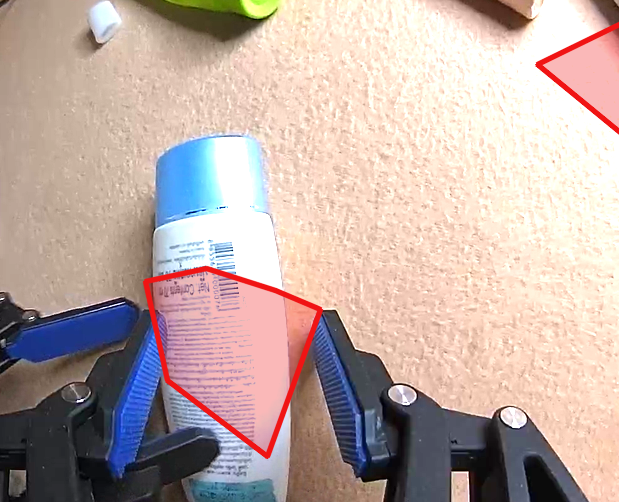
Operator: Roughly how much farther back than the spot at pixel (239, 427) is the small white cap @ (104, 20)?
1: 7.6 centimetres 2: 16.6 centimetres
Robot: 1
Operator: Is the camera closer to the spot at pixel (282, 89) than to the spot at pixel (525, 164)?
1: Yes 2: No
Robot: 2
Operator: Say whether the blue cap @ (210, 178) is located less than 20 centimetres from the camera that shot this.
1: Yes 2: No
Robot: 1
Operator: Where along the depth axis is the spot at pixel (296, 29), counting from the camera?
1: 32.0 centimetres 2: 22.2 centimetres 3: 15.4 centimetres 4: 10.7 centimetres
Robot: 3
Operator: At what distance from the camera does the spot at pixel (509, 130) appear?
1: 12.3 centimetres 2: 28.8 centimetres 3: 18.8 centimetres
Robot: 1
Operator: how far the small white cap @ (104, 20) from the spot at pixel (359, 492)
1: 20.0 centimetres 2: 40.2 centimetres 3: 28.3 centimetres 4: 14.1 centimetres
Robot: 3
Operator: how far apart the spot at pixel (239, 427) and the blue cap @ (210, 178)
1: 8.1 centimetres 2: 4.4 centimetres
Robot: 1
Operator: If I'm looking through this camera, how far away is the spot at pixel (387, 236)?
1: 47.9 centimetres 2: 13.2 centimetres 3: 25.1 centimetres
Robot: 2
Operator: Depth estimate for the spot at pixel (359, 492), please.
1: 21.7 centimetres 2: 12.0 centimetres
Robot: 2
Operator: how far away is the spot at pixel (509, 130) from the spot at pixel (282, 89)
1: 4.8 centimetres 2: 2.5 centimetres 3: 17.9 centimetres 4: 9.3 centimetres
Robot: 4
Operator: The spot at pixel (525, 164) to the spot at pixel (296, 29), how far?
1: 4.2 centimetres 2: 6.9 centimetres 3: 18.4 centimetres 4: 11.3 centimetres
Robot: 4
